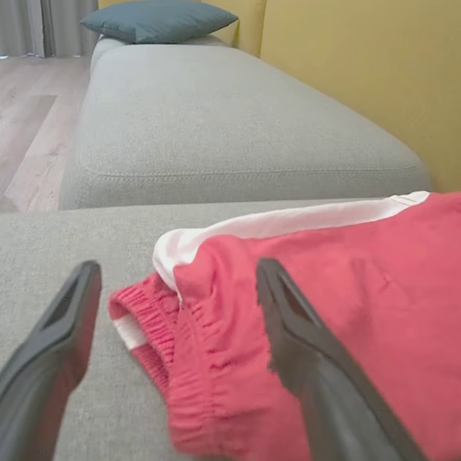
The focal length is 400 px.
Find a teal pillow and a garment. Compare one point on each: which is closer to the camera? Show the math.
Teal pillow: pixel (166, 19), depth ≈ 147.0 cm
Garment: pixel (446, 295), depth ≈ 22.1 cm
Comparison: 22.1 < 147.0
Closer: garment
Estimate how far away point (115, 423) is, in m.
0.179
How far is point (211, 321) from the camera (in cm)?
16.6
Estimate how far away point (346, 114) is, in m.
0.725
